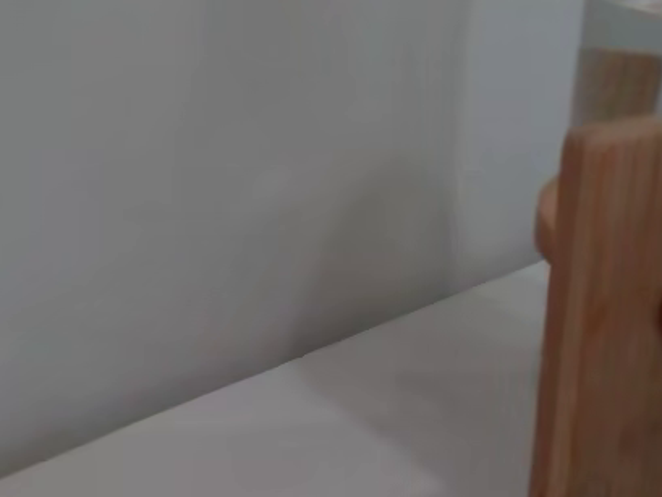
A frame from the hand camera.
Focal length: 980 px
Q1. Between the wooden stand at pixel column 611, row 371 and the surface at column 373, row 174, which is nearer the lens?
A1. the wooden stand at pixel column 611, row 371

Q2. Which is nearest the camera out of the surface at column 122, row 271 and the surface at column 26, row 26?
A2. the surface at column 26, row 26

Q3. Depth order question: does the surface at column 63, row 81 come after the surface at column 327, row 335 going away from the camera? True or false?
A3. false

